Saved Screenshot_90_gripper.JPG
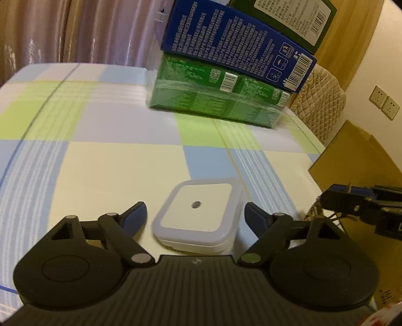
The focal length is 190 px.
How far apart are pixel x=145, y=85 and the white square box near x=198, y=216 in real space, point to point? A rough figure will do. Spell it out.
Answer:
twenty-nine centimetres
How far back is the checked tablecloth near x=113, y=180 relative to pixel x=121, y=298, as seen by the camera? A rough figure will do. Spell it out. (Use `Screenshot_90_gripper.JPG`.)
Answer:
thirteen centimetres
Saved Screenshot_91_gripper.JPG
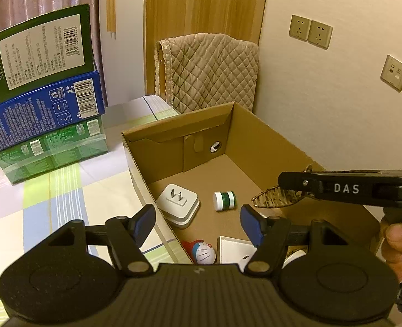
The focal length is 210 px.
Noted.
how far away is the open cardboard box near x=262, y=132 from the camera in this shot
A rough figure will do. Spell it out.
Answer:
thirty-three centimetres
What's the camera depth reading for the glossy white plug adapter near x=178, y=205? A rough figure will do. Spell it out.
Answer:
thirty-one centimetres
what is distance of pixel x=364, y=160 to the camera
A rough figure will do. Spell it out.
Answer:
fifty-six centimetres
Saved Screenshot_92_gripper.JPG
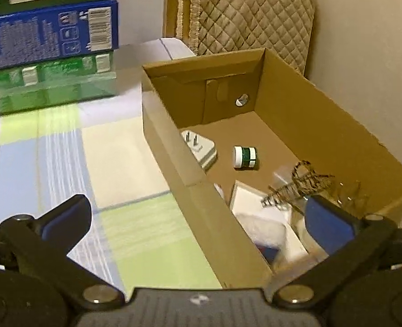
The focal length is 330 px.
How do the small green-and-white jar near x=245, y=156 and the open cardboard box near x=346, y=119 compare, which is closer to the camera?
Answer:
the open cardboard box
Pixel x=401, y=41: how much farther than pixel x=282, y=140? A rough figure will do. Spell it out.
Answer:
sixteen centimetres
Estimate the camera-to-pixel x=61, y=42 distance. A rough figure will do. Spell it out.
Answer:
forty-nine centimetres
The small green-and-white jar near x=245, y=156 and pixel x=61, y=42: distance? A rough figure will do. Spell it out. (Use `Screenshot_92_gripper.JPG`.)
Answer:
thirty-five centimetres
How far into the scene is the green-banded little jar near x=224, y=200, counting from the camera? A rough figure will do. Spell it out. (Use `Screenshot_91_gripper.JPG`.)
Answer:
thirty-four centimetres
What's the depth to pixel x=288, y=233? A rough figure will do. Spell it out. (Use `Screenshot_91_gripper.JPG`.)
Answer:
eight centimetres
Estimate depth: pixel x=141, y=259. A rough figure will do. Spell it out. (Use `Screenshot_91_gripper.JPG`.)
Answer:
six centimetres
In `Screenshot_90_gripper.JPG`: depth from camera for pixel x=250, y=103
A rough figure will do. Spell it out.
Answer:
thirty-one centimetres
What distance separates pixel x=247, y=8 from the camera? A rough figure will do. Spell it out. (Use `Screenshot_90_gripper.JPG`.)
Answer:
nineteen centimetres
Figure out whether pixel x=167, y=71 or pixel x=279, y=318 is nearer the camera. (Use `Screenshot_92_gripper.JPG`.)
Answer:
pixel x=279, y=318
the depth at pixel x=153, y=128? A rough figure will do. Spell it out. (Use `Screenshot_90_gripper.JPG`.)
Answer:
twenty-five centimetres
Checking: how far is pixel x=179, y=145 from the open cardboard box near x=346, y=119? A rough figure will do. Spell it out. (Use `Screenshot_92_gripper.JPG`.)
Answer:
twenty-two centimetres
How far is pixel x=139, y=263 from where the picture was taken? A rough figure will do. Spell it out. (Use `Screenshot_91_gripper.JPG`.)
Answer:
six centimetres
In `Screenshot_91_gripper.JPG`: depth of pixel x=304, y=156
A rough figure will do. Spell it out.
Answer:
twenty-seven centimetres
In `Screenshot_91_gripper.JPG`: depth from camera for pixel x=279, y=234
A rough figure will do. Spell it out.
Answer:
eight centimetres
